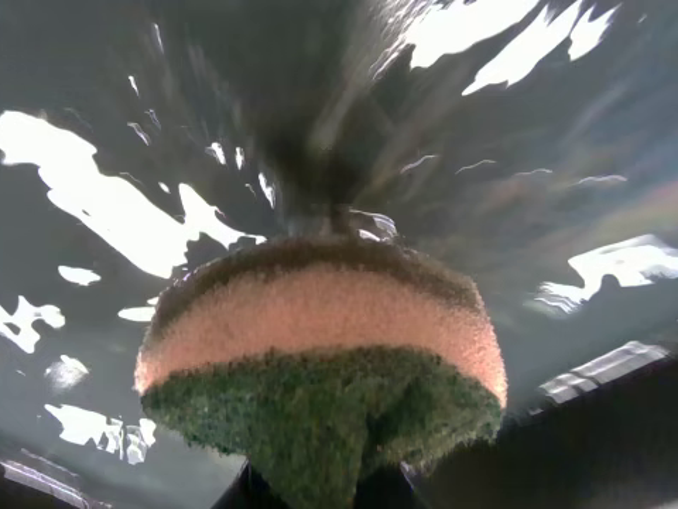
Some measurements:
1. Compared with the point at (537, 224), is the point at (464, 345) closer to the camera? (yes/no)
yes
2. depth from camera for the point at (89, 481)
about 15.3 centimeters
3. Is the point at (564, 381) nearer to the camera than the point at (89, 283), or the other way round?
the point at (89, 283)
4. What distance is the point at (103, 147) from the camera at?
about 8.3 centimeters
5. Say the depth of the point at (674, 38).
about 8.0 centimeters
6. If I drew a straight line from the point at (674, 38) to the point at (564, 381), how long would it be?
about 9.1 centimeters
7. I want to know how far the point at (537, 224) is from the point at (464, 345).
about 4.8 centimeters
8. How far is the point at (89, 283) located from the point at (89, 481)?
about 9.2 centimeters
